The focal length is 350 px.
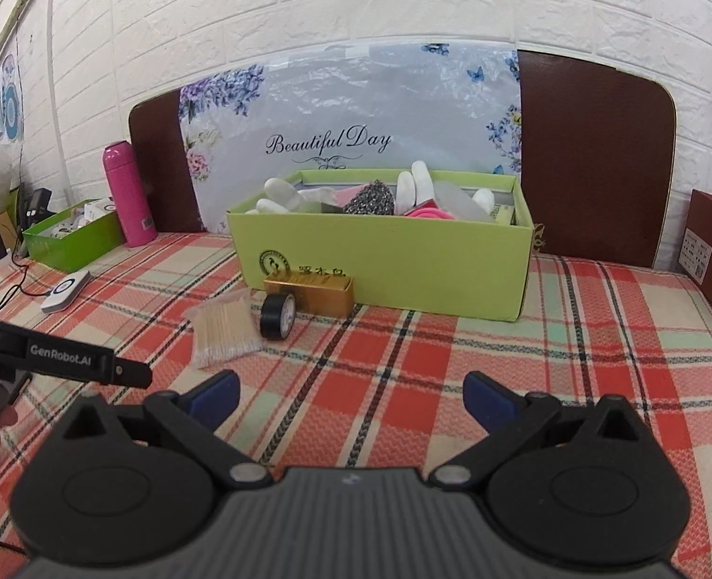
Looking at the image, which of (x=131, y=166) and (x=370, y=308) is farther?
(x=131, y=166)

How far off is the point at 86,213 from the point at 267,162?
0.449 meters

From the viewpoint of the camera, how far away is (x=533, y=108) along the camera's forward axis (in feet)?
1.022

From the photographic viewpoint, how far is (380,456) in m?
0.188

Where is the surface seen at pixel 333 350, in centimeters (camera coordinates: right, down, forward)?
(-1.8, 4.8, 27.2)

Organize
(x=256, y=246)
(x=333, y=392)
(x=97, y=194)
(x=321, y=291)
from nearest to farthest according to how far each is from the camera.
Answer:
(x=333, y=392) < (x=321, y=291) < (x=256, y=246) < (x=97, y=194)

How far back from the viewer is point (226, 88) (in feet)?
1.339

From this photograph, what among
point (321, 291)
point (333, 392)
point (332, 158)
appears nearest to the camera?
point (333, 392)

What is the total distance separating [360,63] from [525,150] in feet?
0.706

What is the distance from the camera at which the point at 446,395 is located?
224 millimetres

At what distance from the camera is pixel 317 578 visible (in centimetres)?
3.4

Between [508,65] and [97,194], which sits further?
[97,194]

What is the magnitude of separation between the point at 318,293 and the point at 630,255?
389 mm

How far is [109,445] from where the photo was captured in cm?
5.3

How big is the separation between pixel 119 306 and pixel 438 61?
0.469 m

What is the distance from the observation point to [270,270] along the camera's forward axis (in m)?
0.338

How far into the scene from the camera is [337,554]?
38 mm

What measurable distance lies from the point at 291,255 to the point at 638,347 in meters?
0.330

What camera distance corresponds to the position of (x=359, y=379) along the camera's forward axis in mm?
244

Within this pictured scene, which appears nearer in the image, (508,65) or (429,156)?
(508,65)

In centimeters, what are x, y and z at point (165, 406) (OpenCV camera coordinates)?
(-4.9, 3.0, 7.6)

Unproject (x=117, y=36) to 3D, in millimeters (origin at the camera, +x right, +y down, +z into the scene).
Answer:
(-465, -496, 421)

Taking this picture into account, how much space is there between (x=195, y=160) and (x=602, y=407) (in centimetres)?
56.8
